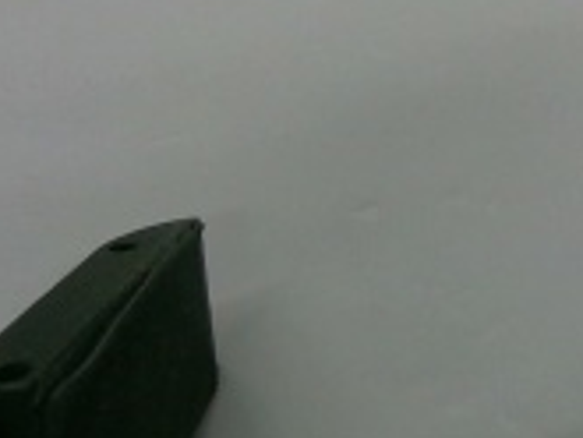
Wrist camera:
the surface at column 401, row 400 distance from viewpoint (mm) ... 102
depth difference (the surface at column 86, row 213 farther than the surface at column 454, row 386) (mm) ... 22
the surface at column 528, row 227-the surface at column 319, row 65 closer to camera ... surface at column 528, row 227
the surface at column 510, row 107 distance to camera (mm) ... 121
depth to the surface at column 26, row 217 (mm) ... 124
